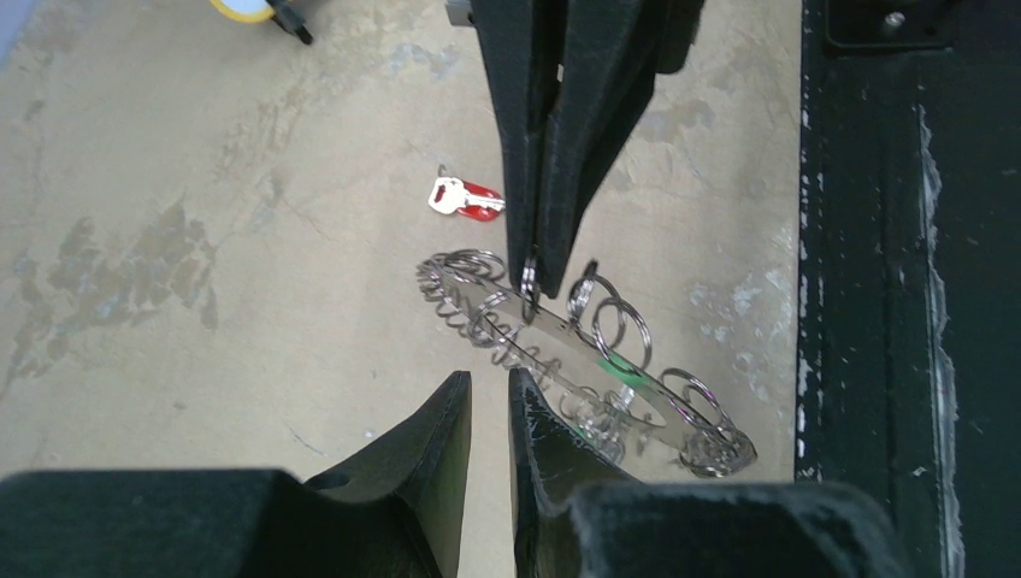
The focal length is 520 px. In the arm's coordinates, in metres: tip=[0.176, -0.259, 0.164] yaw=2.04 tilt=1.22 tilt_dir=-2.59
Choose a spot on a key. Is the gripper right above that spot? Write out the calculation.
Key: pixel (452, 198)
Going straight down, the gripper lands at: (564, 436)
Offset right in the image ≈ -0.069 m
Offset up in the image ≈ 0.154 m
Image right, in the arm's axes = (cos(yaw), sin(yaw)) = (cos(2.04), sin(2.04)) = (-0.452, 0.892)
Image up, in the arm's axes = (-sin(yaw), cos(yaw)) = (-0.892, -0.452)
Move = offset right × image right + offset up × image up = -0.069 × (-0.452, 0.892) + 0.154 × (-0.892, -0.452) = (-0.106, -0.131) m
Goal = tip + move = (0.176, -0.259) + (-0.106, -0.131) = (0.070, -0.390) m
Distance to move = √((-0.106)² + (-0.131)²) = 0.169 m
Lined up (within 0.02 m)? 0.169 ≥ 0.02, so no
